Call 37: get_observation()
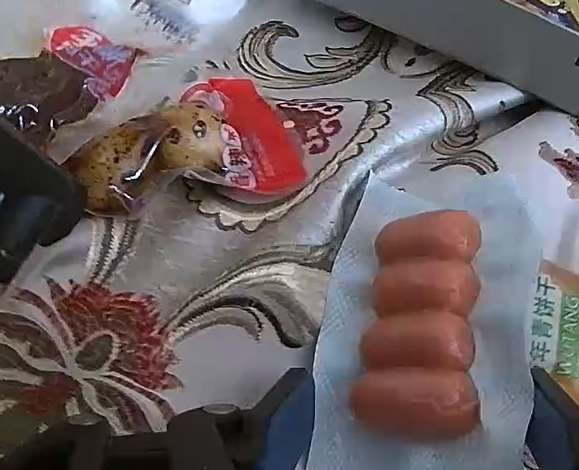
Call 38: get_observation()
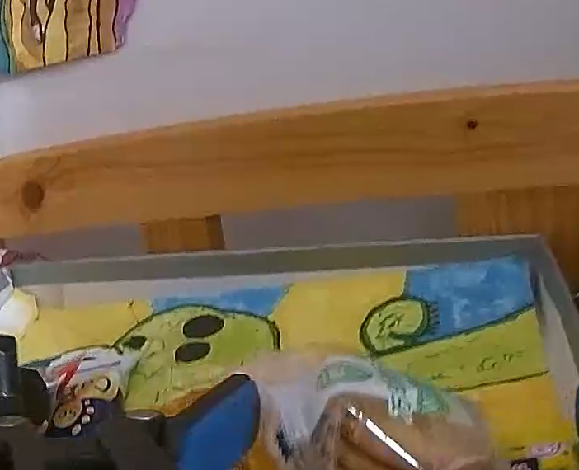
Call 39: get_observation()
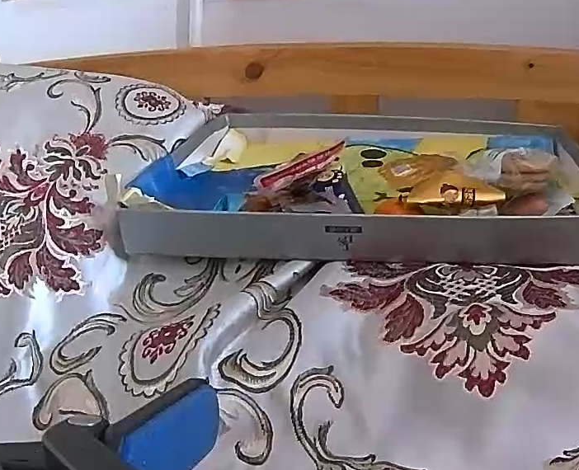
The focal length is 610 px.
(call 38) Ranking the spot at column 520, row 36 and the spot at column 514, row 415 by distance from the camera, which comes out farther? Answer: spot at column 520, row 36
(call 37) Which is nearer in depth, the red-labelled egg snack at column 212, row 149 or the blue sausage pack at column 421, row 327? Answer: blue sausage pack
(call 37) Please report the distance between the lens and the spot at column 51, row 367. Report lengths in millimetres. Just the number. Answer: 147
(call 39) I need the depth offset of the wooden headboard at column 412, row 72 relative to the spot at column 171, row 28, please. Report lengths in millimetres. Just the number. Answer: -116
